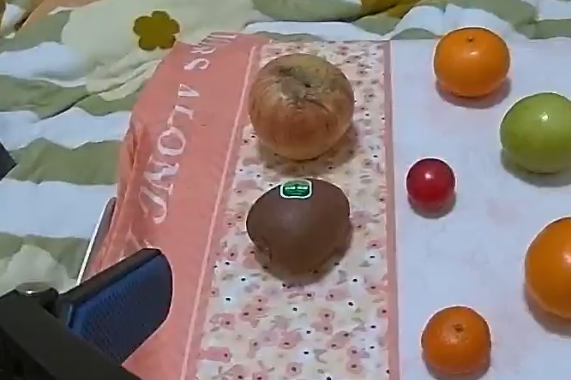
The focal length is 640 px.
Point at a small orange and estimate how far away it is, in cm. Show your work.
Pixel: (471, 62)
Edge pixels: (433, 62), (509, 62)
Size in pixels = 509 - 433 = 76 px
Actual size ~ 5.8 cm
Distance from the camera = focal length * actual size / size in pixels = 640 * 5.8 / 76 = 48.8 cm
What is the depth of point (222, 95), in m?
0.489
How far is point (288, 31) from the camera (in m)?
0.888
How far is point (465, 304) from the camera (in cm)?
34.9
